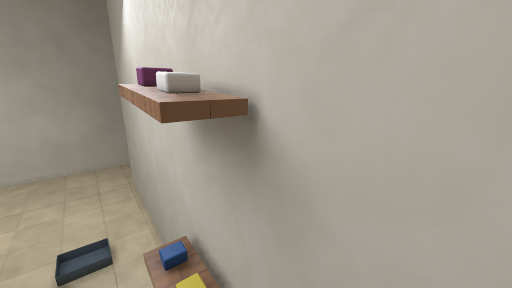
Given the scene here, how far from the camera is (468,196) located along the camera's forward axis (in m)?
0.254

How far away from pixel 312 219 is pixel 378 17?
1.212ft

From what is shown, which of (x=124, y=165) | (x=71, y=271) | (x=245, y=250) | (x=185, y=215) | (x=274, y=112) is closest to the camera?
(x=274, y=112)

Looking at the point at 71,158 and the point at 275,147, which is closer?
the point at 275,147

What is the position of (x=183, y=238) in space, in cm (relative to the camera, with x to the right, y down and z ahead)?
(-36.5, 47.6, 109.0)

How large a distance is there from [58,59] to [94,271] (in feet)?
7.689

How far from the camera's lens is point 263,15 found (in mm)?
469

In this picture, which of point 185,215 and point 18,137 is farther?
point 18,137

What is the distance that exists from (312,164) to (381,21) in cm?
25.4

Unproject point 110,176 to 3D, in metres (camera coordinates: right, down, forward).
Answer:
(-1.890, 0.422, 2.809)

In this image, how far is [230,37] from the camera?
0.578 meters

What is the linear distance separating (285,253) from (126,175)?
2924 mm

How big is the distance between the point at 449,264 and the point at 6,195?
357.2 cm

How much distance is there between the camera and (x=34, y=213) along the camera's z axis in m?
2.052

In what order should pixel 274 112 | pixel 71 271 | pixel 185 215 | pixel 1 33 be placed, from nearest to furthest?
1. pixel 274 112
2. pixel 185 215
3. pixel 71 271
4. pixel 1 33

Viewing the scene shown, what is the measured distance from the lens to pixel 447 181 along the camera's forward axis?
26.7cm

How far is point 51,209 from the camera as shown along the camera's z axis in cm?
212.0

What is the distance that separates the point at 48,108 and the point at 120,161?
1.008 m

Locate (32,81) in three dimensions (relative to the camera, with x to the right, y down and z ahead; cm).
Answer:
(-244.0, -68.2, 236.0)

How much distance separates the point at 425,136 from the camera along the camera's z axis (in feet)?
0.910

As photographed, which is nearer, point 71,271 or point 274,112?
point 274,112

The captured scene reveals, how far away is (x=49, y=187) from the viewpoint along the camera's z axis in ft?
8.185

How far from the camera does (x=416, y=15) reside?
0.870ft
